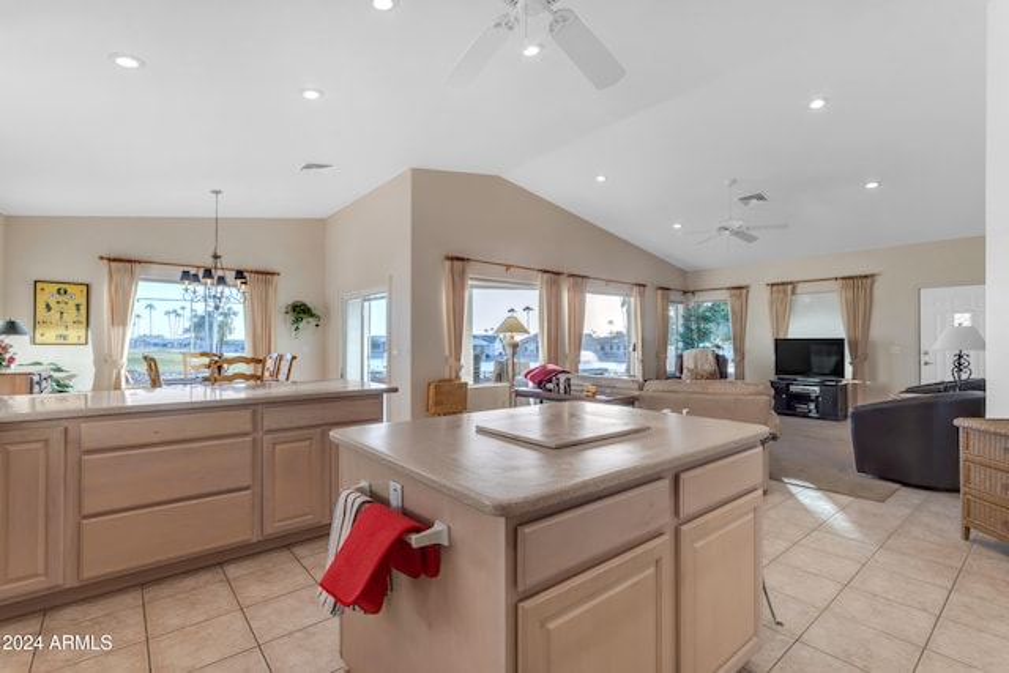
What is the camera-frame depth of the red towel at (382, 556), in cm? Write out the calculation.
Edge pixels: (415, 518), (361, 611)
True span across the line of sight ≈ 27.8 cm
Span in pixels = √((415 - 361)² + (611 - 518)²) = 108 px
Focal length ≈ 470 px
Distance = focal length × true span / span in pixels = 470 × 27.8 / 108 = 121.0 cm
